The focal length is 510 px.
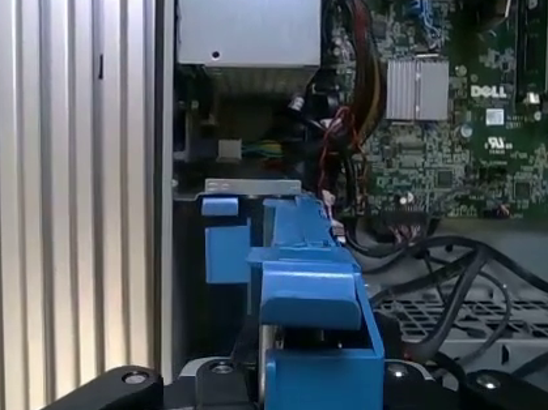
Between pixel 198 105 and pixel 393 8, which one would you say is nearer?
pixel 198 105

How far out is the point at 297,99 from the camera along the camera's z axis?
1.120 feet

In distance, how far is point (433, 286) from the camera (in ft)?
1.24

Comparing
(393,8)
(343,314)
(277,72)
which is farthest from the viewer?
(393,8)

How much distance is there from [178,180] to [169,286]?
0.160ft

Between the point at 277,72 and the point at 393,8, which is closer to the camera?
the point at 277,72

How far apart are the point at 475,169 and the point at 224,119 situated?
0.609 ft

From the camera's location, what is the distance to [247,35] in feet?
0.71

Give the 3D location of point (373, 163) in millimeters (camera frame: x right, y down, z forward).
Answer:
(72, -30, 372)

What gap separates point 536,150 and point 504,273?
9.4cm

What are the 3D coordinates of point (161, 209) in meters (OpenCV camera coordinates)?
(-0.049, 0.002, 0.222)

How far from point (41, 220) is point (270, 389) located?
1.146 ft

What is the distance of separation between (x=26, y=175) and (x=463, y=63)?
0.34 metres

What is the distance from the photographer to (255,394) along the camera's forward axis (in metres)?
0.10

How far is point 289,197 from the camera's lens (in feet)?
0.77

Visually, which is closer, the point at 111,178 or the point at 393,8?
the point at 393,8

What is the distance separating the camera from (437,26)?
361 mm

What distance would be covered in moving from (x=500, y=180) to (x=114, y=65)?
0.30 metres

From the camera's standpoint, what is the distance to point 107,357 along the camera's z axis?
40.6 centimetres

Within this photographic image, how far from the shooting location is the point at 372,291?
1.271 feet

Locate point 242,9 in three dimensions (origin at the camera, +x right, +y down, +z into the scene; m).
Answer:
(-0.014, -0.085, 0.217)

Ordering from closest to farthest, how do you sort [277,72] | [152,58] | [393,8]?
[277,72] < [393,8] < [152,58]

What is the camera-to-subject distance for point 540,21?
1.114 feet
